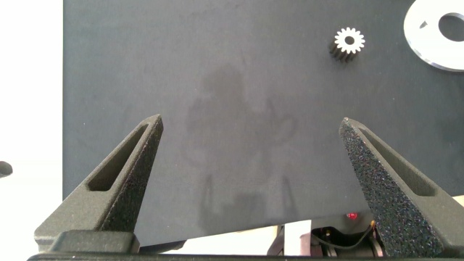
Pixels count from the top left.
The silver toothed planetary gear is at a depth of 34 centimeters.
From the image, the width of the silver toothed planetary gear is estimated at 4 centimeters.
